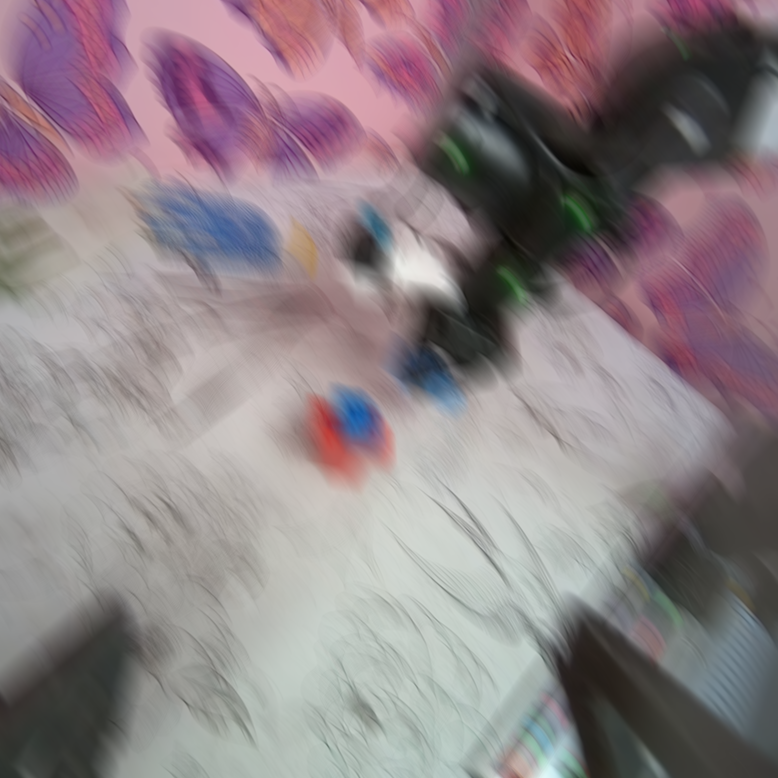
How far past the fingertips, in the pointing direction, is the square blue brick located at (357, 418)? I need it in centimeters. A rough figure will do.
25
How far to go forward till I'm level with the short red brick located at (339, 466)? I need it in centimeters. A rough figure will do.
26
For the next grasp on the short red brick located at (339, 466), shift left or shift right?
left
